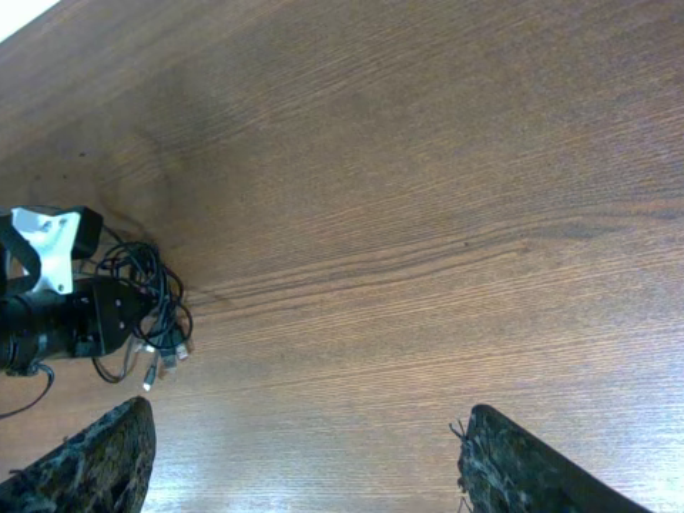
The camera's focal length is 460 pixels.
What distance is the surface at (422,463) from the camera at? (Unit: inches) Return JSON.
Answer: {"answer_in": 15.2}
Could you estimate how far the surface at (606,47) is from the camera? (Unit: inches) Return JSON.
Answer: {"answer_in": 13.4}
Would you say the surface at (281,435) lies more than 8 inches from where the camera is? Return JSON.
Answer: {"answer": true}
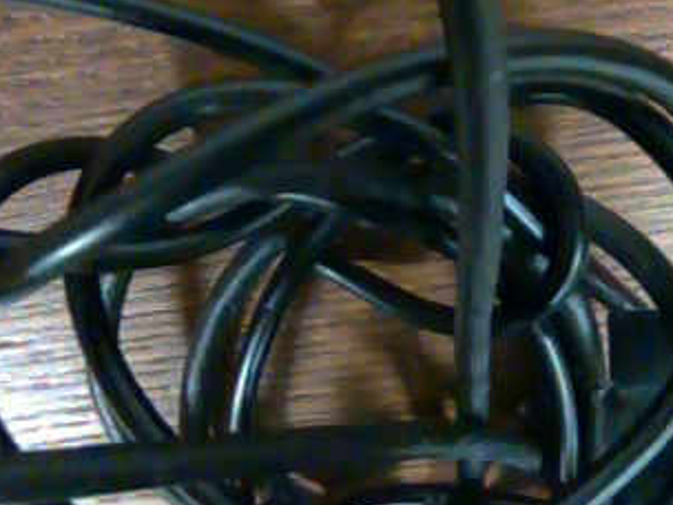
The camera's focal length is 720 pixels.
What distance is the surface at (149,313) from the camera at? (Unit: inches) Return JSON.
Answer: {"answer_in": 3.9}
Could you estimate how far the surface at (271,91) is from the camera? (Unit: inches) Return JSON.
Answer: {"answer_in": 3.1}
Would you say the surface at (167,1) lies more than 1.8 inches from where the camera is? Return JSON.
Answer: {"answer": true}
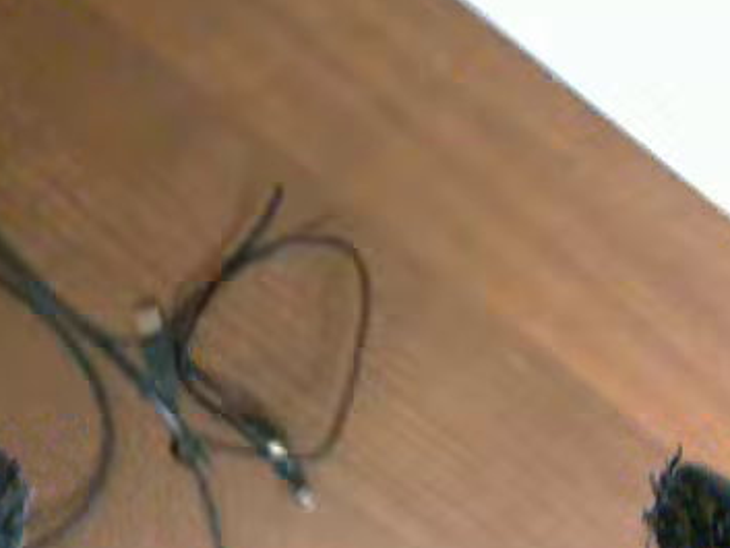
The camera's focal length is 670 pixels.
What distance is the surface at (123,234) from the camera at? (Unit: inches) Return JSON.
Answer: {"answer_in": 13.5}
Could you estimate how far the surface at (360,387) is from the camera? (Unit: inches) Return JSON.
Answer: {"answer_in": 14.1}
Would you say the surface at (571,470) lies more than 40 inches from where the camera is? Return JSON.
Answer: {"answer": false}
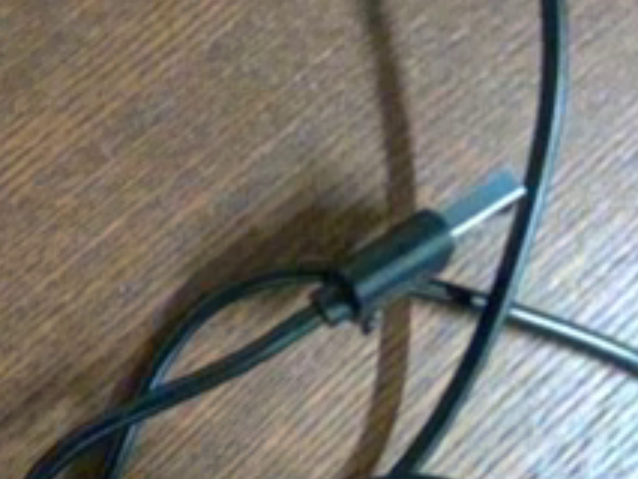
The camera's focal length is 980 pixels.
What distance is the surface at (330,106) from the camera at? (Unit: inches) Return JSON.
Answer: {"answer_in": 6.6}
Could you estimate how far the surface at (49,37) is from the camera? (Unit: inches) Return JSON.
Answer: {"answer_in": 6.1}
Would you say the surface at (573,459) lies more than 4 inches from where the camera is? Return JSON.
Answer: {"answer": true}
